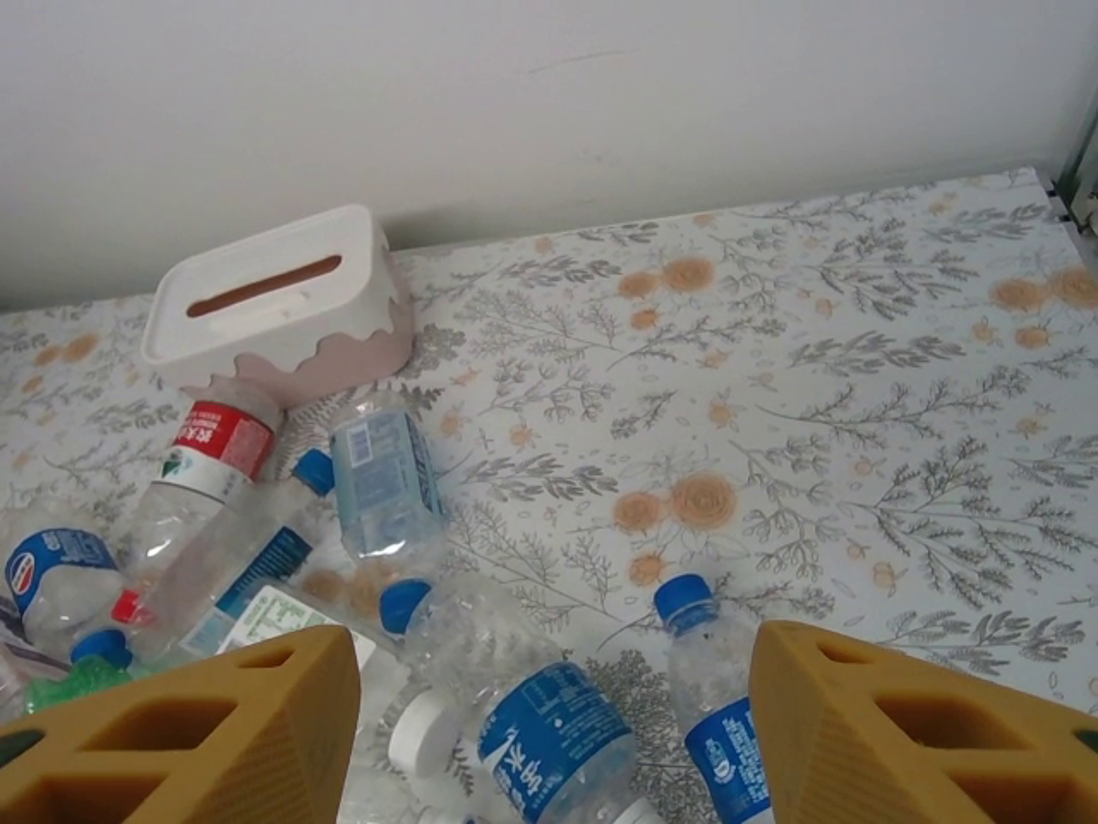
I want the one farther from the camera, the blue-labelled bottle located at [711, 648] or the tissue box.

tissue box

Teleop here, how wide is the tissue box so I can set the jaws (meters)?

0.198

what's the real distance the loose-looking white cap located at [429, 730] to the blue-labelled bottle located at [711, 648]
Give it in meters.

0.145

